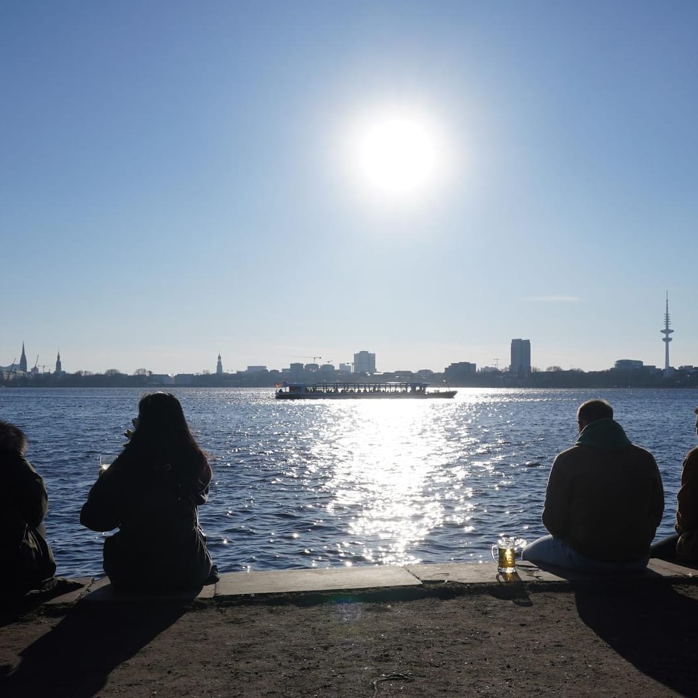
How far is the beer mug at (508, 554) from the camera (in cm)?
605.5
